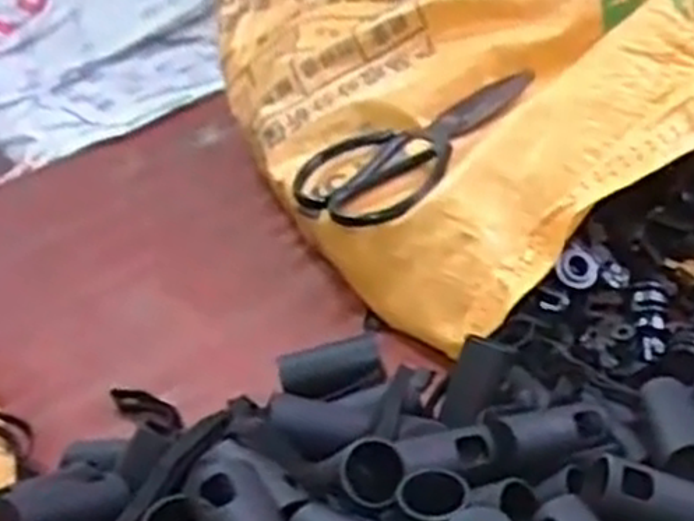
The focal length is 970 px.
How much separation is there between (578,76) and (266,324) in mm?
265

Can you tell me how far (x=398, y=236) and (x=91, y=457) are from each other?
22.4 cm

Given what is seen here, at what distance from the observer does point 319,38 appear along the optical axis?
30.16 inches

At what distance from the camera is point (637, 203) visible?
650mm

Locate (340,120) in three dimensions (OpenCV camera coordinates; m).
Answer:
(-0.001, -0.100, 0.728)

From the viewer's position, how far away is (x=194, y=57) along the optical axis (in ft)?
3.472

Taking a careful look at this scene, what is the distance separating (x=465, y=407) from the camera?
52.3cm

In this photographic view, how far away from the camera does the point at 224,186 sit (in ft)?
2.779

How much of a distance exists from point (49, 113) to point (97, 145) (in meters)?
0.124

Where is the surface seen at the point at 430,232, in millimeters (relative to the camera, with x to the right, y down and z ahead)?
(55, -18, 620)

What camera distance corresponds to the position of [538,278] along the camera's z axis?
0.574 m

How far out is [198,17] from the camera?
42.97 inches

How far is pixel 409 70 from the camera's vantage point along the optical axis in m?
0.727

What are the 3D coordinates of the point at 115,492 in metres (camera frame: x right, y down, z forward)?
(-0.115, 0.119, 0.516)

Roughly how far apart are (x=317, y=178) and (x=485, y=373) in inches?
8.69

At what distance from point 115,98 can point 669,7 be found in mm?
561

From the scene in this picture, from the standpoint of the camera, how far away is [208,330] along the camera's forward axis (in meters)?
0.668
